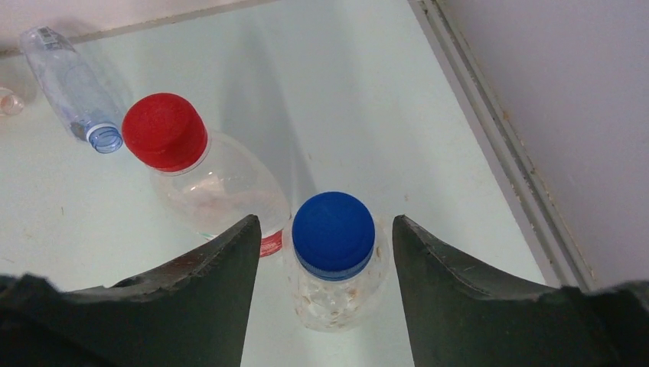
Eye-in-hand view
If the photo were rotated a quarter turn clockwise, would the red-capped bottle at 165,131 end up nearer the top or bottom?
top
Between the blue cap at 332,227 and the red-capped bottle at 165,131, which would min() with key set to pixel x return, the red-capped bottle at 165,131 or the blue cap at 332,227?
the red-capped bottle
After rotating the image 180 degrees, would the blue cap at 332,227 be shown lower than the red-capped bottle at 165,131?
no
